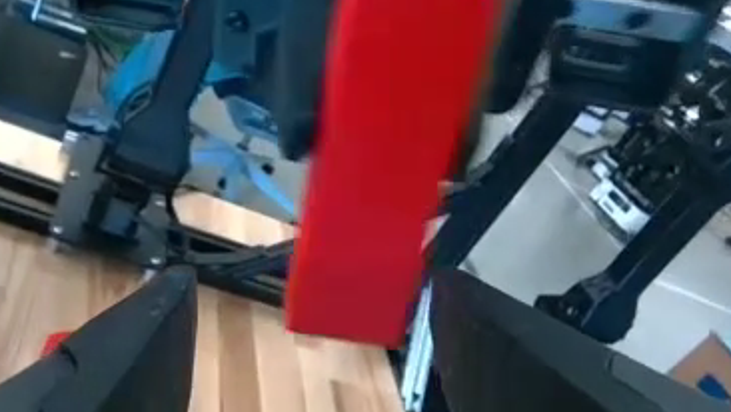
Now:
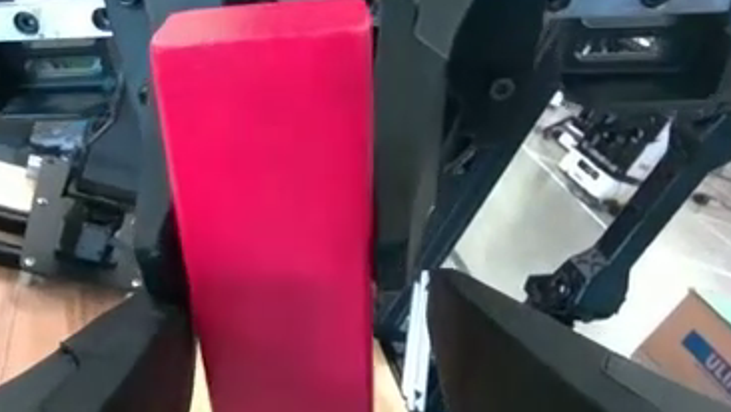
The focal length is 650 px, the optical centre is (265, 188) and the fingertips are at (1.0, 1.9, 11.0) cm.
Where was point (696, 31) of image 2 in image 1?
[658, 54]
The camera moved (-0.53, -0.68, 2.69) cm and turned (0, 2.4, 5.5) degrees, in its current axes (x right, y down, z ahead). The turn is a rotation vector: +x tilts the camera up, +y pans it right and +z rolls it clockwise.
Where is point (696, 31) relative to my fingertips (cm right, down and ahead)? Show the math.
Same point in image 1: (658, 54)
Lens distortion: small
Corrected for the turn = (658, 54) rotated by (0, -2.4, -5.5) degrees = (608, 22)
Shift in x = 608 - 696 = -88 px
Pixels from centre = 608 - 265 = 343 px
Depth = (focal length * move right - pixels from centre * move ahead) / shift = (650 * (-0.53) - 343 * 2.69) / (-88) = (-344.5 - 922.67) / (-88) = -1267.17 / (-88) = 14.4 cm
Right of the camera ~ 9.7 cm
Down from the camera ~ -3.5 cm
Offset = (right, down, depth) - fingertips = (9.7, -3.5, 14.4) - (1.0, 1.9, 11.0) = (8.7, -5.4, 3.4) cm
Between the fingers? no
